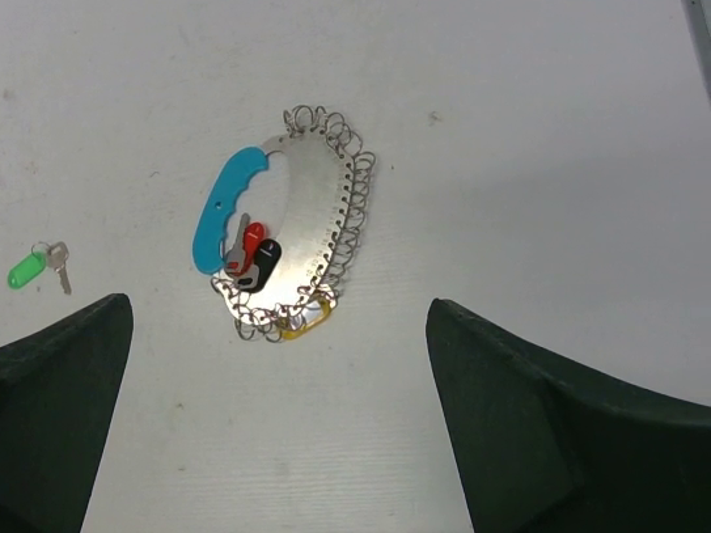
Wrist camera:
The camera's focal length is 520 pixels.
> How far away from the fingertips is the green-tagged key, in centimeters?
43.7
